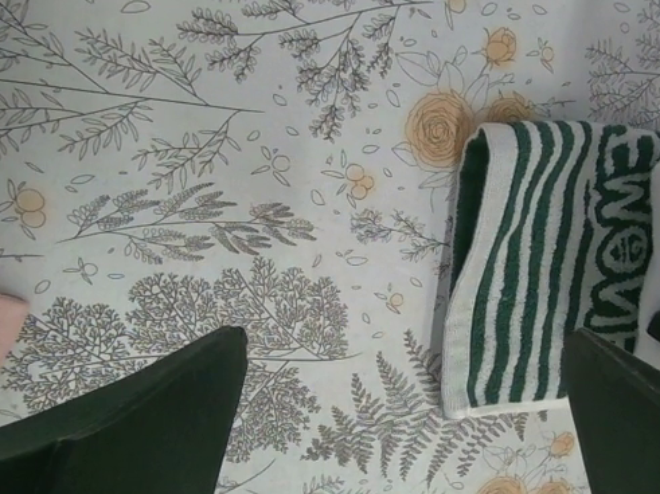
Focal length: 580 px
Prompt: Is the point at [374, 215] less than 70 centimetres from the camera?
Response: yes

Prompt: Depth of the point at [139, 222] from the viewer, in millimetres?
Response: approximately 273 millimetres

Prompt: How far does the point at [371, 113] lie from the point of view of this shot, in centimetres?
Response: approximately 29.0 centimetres

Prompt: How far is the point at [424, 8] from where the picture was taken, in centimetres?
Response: approximately 28.7 centimetres

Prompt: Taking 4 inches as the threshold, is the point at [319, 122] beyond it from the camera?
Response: yes

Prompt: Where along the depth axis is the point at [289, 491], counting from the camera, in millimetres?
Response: approximately 317 millimetres

